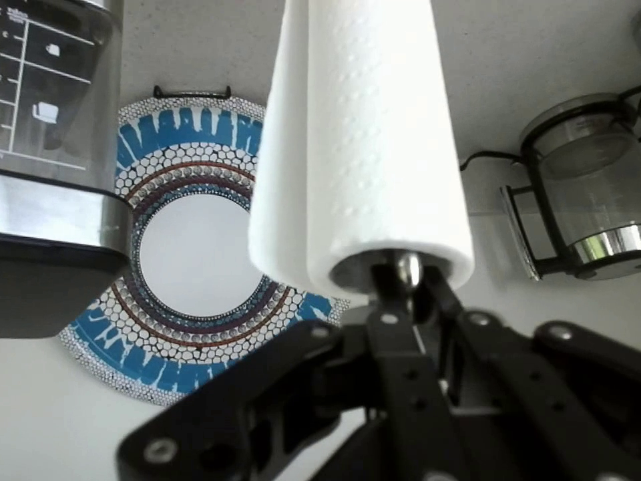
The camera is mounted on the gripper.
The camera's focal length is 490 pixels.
distant one of the spot at column 270, row 169, the kitchen paper holder at pixel column 380, row 147 = spot at column 270, row 169
spatial distance the kitchen paper holder at pixel column 380, row 147 to the spot at column 412, row 441 (inches) = 3.9
Euclidean the spot at column 294, row 122–the spot at column 431, row 91 (inches) = 2.0
the spot at column 306, row 117 depth value (inches) = 7.2
farther from camera (the spot at column 412, row 441 vs the spot at column 294, row 122) = spot at column 294, row 122
spatial distance the spot at column 76, row 366 to the spot at column 270, row 169 (inches) = 24.0
more distant: the spot at column 431, row 91 or the spot at column 76, row 366 = spot at column 76, row 366
straight-line distance the spot at column 27, row 360 to the spot at column 306, row 117 (inches) = 25.5
